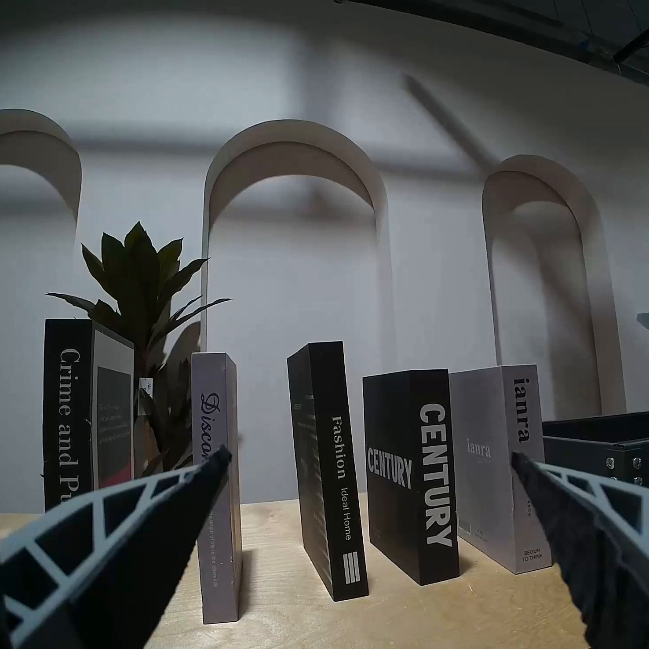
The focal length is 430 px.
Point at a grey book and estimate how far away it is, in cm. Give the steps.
Pixel: (211, 370)
Opposite edges: (212, 352), (220, 623)
Apparent size = sqrt((220 - 212)^2 + (623 - 352)^2) = 271 px
Actual size ≈ 23.9 cm
Depth = focal length * actual size / apparent size = 430 * 23.9 / 271 = 37.9 cm
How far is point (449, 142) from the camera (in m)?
2.077
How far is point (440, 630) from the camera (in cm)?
33.0
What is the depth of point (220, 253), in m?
1.869
